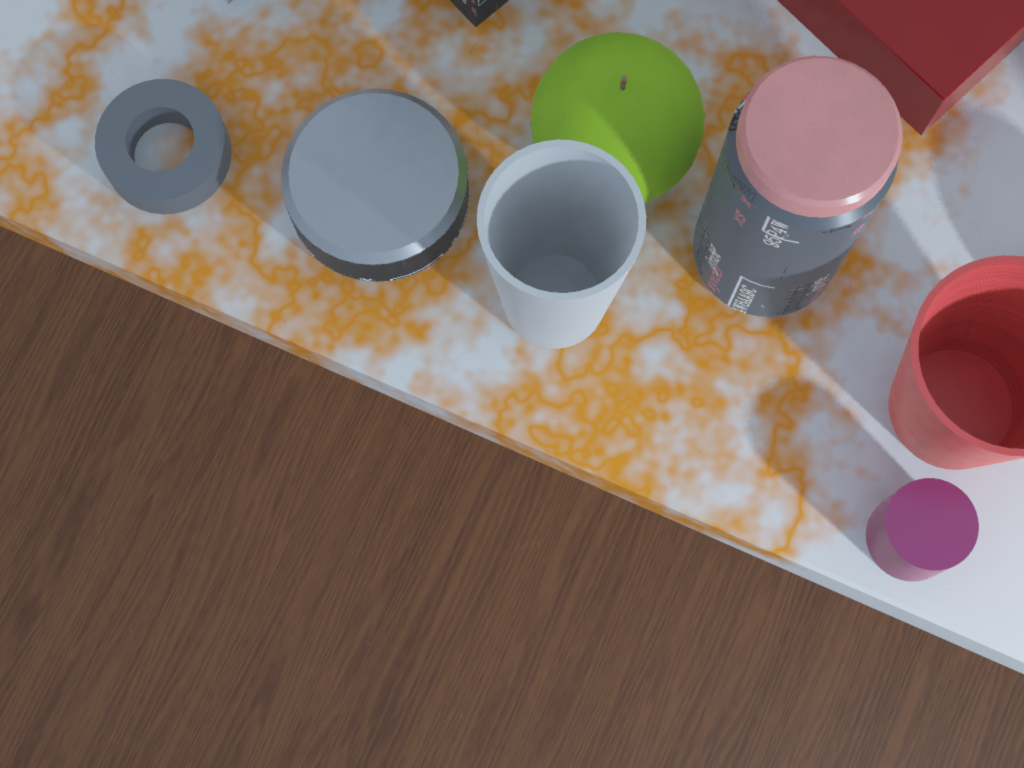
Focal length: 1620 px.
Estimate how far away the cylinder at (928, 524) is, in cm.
72.5
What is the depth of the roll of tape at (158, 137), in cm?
76.8
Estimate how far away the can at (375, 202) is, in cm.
73.9
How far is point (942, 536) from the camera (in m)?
0.690
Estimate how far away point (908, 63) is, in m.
0.738
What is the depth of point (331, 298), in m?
0.757
